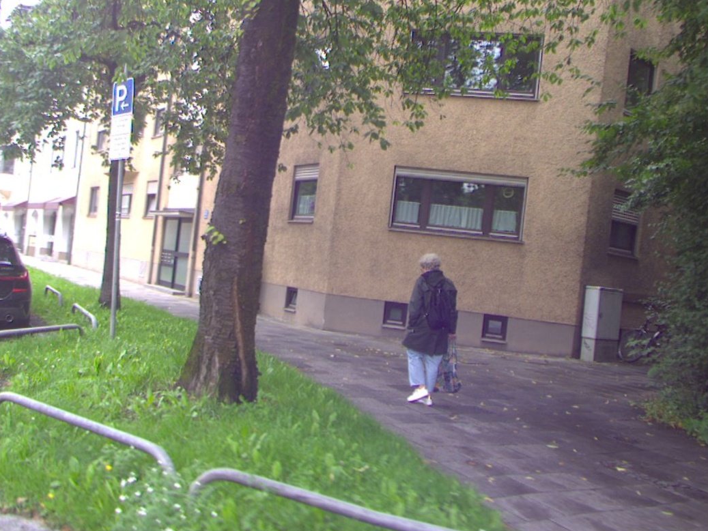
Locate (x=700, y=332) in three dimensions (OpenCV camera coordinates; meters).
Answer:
(3.98, 0.74, 8.04)

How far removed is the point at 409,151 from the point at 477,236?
2.18 m

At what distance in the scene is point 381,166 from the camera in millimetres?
14087

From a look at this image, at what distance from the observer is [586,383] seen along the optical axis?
10393 millimetres

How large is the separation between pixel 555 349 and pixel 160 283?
13.5 meters

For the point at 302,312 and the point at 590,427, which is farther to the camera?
the point at 302,312

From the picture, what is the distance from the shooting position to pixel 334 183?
46.9 ft

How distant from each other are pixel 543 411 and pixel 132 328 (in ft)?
18.7

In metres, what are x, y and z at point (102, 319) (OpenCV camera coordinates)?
(-3.68, 0.75, 9.62)

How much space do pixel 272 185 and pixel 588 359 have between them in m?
9.80

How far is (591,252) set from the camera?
13.6m

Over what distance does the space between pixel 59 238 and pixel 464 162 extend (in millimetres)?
26299

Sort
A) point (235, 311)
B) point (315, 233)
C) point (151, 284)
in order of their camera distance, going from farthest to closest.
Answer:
point (151, 284)
point (315, 233)
point (235, 311)

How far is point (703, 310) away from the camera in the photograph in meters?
8.13

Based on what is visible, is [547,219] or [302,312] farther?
[302,312]

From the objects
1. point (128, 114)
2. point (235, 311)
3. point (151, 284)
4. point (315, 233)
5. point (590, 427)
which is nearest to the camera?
point (235, 311)

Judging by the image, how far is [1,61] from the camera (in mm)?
10792

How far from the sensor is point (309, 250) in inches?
587

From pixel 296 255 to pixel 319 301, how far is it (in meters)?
1.39

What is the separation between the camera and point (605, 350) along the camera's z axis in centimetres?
1343

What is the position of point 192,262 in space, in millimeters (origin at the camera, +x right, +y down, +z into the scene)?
(-4781, -93, 19610)

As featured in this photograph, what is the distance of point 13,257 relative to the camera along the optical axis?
27.9 feet

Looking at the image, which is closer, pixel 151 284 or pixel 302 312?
pixel 302 312
